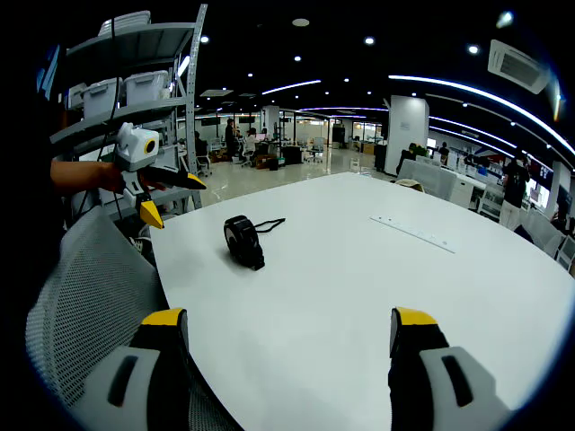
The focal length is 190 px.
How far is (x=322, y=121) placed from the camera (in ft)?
18.139

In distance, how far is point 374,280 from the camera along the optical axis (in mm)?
322

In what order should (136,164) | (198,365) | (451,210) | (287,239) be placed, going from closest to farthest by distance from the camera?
(198,365) < (136,164) < (287,239) < (451,210)

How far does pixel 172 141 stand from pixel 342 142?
5450 mm

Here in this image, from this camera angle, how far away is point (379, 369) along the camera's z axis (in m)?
0.167

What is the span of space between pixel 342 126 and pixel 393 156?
1.979 meters

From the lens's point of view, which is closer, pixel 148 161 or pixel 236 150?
pixel 148 161

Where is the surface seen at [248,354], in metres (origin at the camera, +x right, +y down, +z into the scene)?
(-0.054, 0.170, 0.198)

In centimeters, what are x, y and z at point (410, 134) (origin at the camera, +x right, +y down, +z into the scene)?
(336.4, -247.3, 412.8)

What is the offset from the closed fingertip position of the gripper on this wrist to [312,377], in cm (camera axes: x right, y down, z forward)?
(2.2, 12.3, 4.4)

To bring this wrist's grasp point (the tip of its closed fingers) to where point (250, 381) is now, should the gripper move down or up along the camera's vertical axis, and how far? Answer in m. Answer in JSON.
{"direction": "down", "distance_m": 0.126}

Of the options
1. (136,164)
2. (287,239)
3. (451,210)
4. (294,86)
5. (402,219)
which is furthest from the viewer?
(294,86)

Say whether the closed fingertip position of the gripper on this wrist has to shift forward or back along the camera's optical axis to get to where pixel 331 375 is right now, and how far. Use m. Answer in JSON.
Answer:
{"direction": "forward", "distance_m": 0.045}

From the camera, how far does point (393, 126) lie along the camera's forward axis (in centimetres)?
442.0

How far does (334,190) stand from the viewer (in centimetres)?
82.6

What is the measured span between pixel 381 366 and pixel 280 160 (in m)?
5.152

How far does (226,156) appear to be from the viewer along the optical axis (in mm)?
5336

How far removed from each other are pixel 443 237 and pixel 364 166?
18.049 feet

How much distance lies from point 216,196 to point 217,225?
275.8 cm

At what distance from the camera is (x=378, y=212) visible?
24.21 inches

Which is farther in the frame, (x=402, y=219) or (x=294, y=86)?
(x=294, y=86)

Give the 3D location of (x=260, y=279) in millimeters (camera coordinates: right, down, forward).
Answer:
(-54, 104, 331)

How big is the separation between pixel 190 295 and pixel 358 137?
6.551m

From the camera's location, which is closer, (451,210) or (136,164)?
(136,164)

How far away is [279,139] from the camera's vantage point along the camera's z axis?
16.853ft

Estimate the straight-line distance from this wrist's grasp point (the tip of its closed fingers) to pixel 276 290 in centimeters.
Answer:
19.2

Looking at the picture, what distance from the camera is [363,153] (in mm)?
5799
